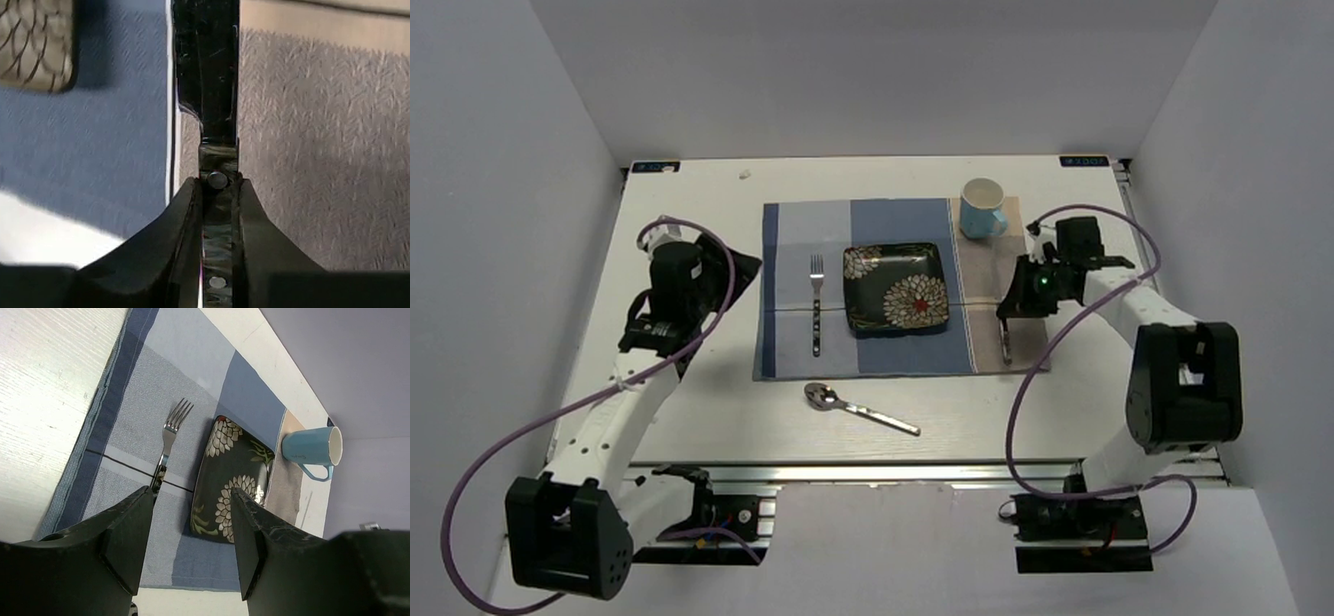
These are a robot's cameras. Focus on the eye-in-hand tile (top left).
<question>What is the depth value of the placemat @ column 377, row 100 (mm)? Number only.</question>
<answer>166</answer>
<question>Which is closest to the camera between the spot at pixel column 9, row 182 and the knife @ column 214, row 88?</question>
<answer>knife @ column 214, row 88</answer>
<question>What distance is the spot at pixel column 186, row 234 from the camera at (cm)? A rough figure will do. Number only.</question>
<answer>10</answer>
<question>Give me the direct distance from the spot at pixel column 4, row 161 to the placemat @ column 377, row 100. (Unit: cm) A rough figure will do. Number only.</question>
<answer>24</answer>
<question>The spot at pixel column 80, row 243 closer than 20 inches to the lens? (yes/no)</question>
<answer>yes</answer>
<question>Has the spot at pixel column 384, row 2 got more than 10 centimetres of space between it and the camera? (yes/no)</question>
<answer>yes</answer>
